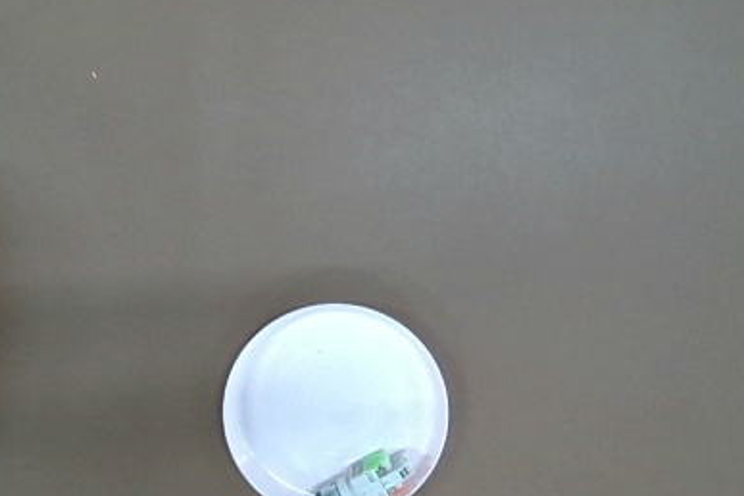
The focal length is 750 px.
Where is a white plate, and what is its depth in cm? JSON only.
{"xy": [333, 383], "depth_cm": 62.1}
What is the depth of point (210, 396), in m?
0.627
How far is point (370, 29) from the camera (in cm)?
58.8
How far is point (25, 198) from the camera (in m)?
0.609
